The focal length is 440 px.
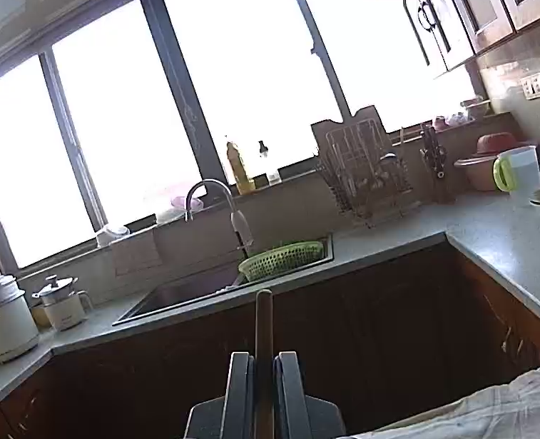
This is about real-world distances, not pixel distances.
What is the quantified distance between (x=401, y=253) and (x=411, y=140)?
51.8 centimetres

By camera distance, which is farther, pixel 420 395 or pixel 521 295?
pixel 420 395

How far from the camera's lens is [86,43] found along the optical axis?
201.6 cm

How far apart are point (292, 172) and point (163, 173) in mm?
622

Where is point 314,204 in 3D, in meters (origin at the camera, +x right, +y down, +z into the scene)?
(0.180, -0.060, 1.760)

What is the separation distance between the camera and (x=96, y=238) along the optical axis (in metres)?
2.035

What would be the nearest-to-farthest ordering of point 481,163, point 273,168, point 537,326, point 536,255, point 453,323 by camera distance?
1. point 537,326
2. point 536,255
3. point 453,323
4. point 481,163
5. point 273,168

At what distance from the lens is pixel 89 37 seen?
79.12 inches

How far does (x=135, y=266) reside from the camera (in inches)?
75.52

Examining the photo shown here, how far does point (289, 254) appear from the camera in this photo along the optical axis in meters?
1.395

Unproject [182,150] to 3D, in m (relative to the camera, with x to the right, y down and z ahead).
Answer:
(-0.409, -0.326, 2.042)

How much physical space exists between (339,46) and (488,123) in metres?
0.735

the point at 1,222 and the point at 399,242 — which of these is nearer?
the point at 399,242

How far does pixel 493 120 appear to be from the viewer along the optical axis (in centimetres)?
164.9

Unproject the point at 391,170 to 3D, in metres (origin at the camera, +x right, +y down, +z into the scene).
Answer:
(0.437, -0.178, 1.547)

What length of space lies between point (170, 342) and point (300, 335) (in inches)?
16.66

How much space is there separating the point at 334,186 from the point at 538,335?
1.009 metres

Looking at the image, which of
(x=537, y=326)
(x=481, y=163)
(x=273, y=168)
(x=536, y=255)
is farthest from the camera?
(x=273, y=168)

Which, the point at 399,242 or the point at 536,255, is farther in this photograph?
the point at 399,242

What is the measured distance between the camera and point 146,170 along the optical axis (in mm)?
2081

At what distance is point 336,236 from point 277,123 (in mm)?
638

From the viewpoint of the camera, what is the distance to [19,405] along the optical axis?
1.186m

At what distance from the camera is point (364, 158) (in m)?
1.552
